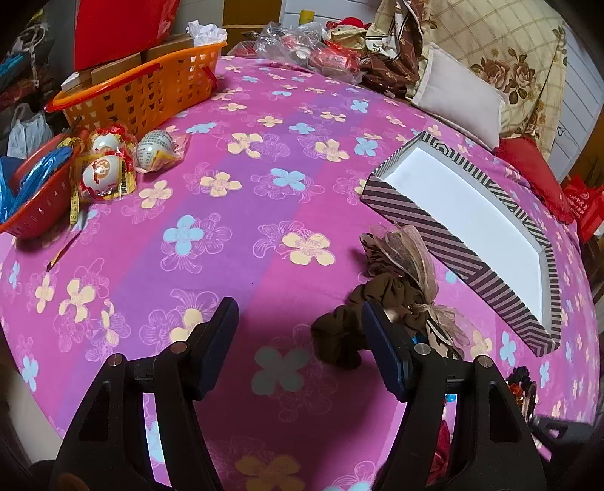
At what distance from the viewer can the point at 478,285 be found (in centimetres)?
18.5

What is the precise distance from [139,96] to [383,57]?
2.647ft

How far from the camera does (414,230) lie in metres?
0.14

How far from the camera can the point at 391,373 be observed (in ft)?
0.24

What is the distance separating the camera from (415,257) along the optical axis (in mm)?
136

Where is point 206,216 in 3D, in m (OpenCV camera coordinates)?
(-0.084, -0.028, 0.200)

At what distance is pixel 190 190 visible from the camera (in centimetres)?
21.6

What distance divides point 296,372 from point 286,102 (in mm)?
426

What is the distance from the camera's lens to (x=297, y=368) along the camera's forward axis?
0.459ft

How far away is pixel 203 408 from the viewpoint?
114 mm

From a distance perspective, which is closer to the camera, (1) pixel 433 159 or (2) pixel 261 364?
(2) pixel 261 364

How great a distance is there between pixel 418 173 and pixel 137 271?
0.36 meters

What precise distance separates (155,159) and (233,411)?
0.799ft

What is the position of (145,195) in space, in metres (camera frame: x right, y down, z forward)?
(-0.163, -0.055, 0.205)

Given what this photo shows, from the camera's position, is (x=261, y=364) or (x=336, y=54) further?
(x=336, y=54)

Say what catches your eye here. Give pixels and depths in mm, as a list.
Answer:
- brown scrunchie (385, 289): 142 mm

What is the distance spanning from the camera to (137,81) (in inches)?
7.42

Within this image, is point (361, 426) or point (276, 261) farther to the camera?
point (276, 261)
